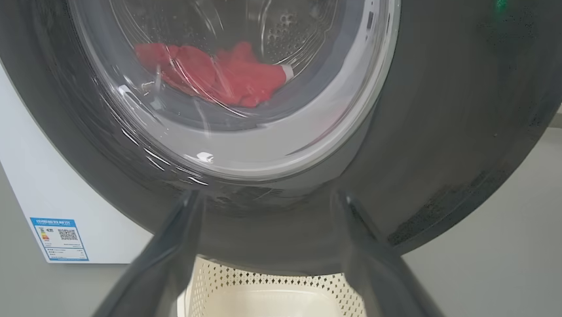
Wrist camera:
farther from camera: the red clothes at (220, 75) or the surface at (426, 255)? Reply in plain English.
Seen from the camera, of the red clothes at (220, 75) and the surface at (426, 255) the further one is the surface at (426, 255).
